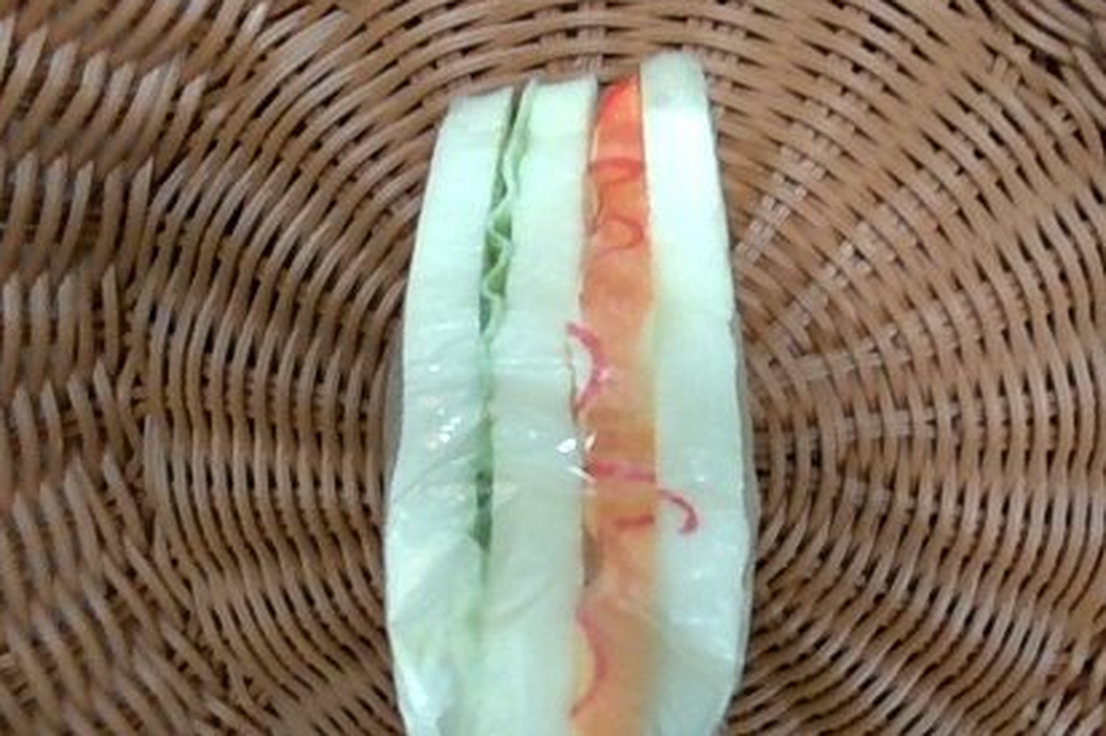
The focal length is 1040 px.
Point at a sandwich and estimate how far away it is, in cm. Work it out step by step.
Location: (577, 558)
Edge pixels: (384, 545), (751, 545)
Size in the image = 751 − 384 = 367 px
Actual size ≈ 4.8 cm
Depth = focal length × actual size ÷ size in the image = 1040 × 4.8 ÷ 367 = 13.6 cm
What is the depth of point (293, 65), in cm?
20.5
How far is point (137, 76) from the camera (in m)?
0.195
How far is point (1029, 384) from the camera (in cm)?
20.9
